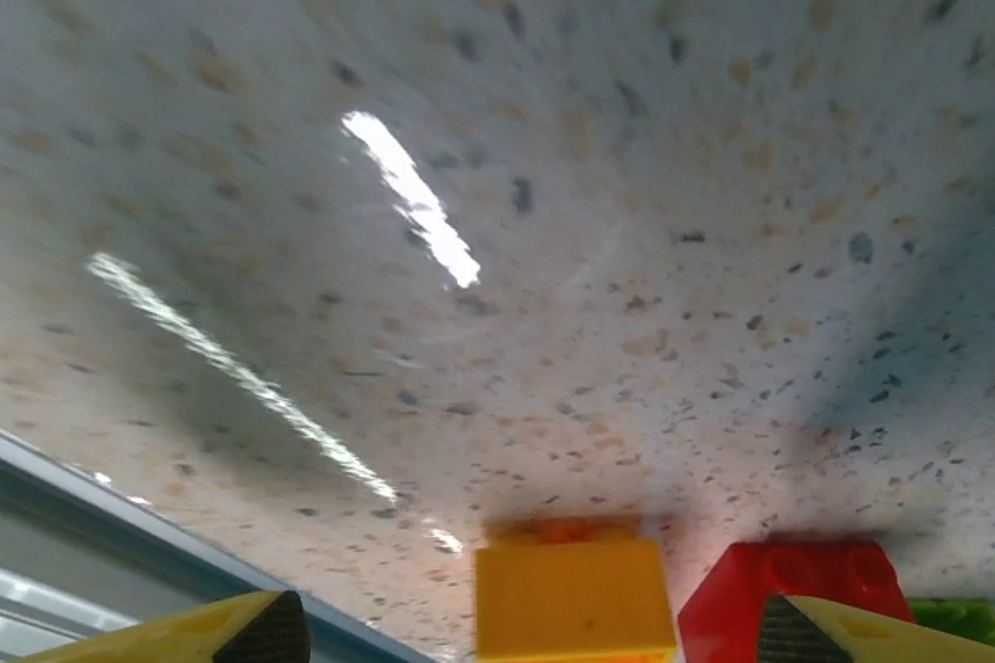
(1) If the image were flipped left-to-right, on which side of the red lego at (731, 650) would the light green lego at (964, 621) be, left or right?
Solution: left
(2) Would cropping away the left half of this picture keep the light green lego at (964, 621) in view?
Solution: yes
(3) If you stood opposite the camera facing the lens, which side is the red lego at (731, 650) on, right or left?
Solution: left
